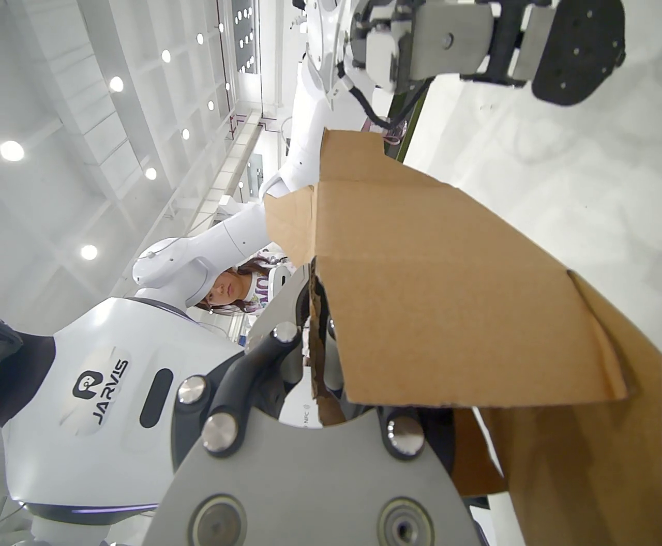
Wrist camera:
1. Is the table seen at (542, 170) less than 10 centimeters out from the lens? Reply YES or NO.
NO
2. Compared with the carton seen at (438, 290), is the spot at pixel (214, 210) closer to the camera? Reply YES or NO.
NO
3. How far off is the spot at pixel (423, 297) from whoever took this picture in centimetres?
6.4 centimeters
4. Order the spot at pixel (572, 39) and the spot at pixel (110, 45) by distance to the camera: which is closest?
The spot at pixel (572, 39)
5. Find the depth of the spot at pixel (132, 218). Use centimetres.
416.4 centimeters
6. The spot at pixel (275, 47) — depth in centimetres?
467.9 centimeters
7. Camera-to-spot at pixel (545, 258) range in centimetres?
7.3 centimeters
